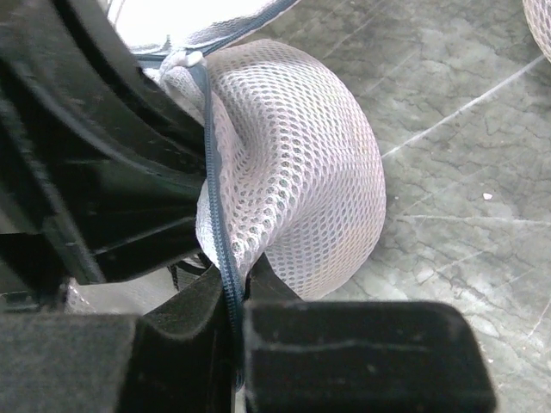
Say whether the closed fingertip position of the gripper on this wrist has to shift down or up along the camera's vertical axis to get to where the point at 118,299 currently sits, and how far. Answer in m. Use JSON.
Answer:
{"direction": "down", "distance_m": 0.061}

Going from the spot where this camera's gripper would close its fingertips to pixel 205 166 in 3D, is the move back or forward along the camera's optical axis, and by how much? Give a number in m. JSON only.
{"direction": "back", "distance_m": 0.028}

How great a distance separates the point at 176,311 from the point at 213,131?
65mm

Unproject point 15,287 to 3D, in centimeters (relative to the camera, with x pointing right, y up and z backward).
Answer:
(-8.2, -2.5, -11.3)

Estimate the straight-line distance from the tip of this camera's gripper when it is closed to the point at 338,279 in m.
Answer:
0.047

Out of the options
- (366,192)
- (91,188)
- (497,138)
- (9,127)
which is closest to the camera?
(9,127)

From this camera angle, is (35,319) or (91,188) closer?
(35,319)

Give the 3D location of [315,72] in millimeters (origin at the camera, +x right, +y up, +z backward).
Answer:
(17, 57, -159)

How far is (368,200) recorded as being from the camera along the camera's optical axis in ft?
0.539

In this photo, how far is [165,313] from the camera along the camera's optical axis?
0.077 meters

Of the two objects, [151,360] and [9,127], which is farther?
[9,127]

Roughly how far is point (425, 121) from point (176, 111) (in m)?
0.155

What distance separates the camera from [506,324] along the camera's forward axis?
0.709ft

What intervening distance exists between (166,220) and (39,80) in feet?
0.230

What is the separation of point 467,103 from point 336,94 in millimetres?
97

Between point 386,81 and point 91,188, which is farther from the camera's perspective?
point 386,81

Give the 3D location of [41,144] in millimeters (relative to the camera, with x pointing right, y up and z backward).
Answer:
(-58, 15, -89)

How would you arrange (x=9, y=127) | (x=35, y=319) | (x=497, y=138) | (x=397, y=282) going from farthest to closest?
(x=397, y=282) → (x=497, y=138) → (x=9, y=127) → (x=35, y=319)

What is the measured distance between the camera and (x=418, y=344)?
3.2 centimetres

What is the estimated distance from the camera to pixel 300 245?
14.6cm

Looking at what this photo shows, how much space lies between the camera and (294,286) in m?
0.150

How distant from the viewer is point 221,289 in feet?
0.304

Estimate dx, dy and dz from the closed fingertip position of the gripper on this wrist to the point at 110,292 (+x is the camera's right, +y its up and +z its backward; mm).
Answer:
(-130, -56, -165)

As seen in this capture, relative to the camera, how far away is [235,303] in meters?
0.086

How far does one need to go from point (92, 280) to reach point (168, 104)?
72 mm

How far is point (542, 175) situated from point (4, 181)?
0.782 ft

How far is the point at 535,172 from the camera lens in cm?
20.5
